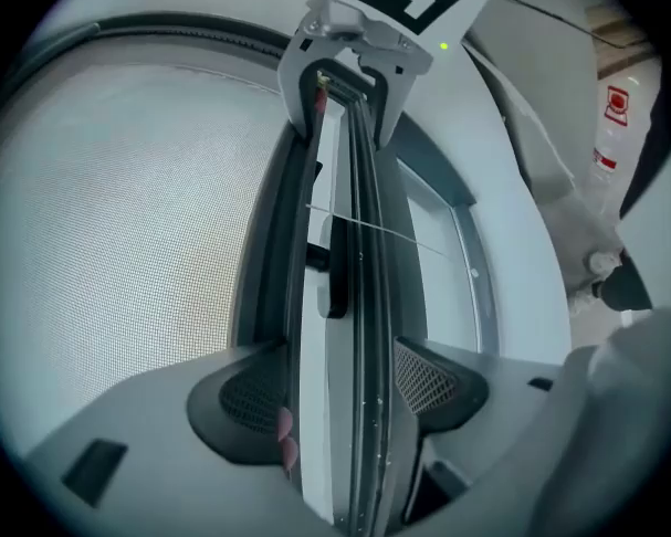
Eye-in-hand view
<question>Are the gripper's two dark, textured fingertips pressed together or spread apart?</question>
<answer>They are spread apart, so the gripper is open.</answer>
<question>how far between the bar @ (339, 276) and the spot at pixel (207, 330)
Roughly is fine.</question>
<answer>137 mm</answer>
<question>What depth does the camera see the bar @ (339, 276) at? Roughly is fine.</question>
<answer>171 mm</answer>
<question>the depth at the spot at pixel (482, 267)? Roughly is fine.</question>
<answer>558 mm</answer>
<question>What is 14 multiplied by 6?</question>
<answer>14 multiplied by 6 is 84.</answer>
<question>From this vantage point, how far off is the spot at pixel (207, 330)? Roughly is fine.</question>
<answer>126 mm</answer>
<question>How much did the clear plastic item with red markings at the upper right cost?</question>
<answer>Can't tell from the photo.</answer>
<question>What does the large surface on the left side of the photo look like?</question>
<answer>It is a pale surface with a fine mesh or grid-like texture.</answer>
